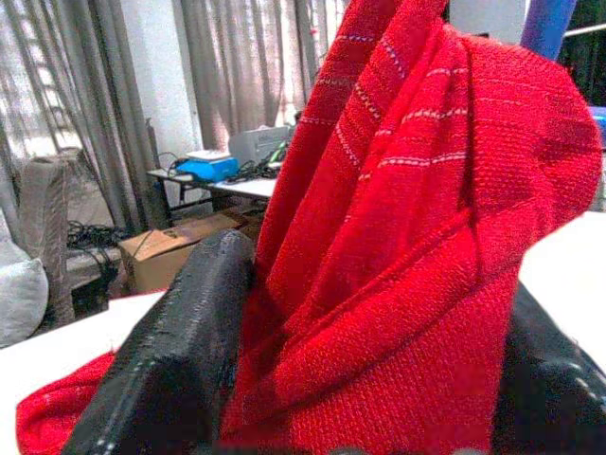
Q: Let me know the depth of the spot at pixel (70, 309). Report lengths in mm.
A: About 1021 mm
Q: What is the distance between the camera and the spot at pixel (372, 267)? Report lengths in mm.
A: About 73 mm
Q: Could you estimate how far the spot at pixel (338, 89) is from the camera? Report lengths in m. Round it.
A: About 0.09 m
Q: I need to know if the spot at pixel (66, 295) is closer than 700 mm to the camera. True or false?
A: False
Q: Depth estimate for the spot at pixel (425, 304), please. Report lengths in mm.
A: About 63 mm
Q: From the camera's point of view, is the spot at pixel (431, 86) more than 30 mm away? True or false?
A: True
